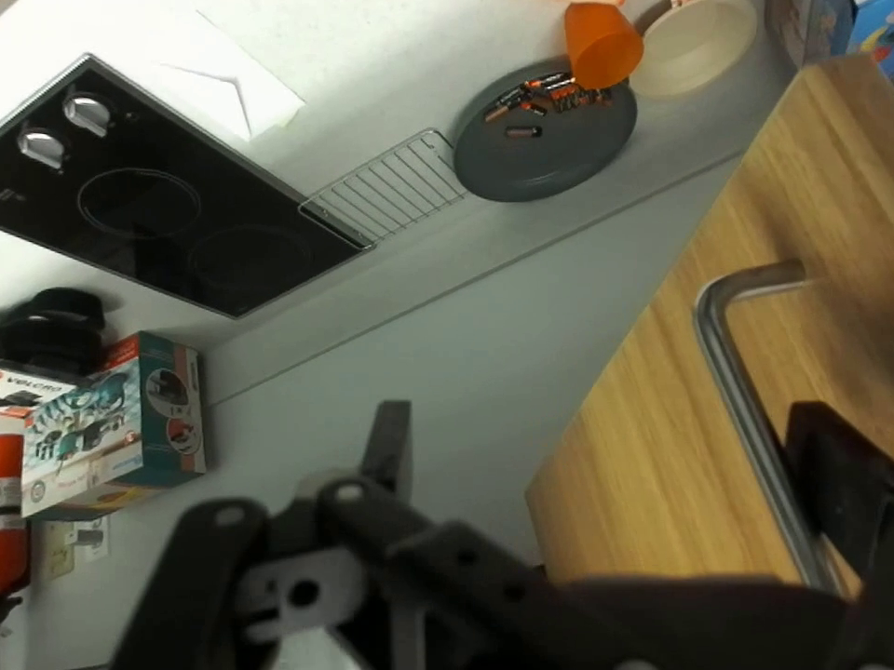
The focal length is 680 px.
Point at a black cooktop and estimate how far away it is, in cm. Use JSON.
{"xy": [96, 175], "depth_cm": 81.6}
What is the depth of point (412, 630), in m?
0.098
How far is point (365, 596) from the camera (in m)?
0.116
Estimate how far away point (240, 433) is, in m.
1.225
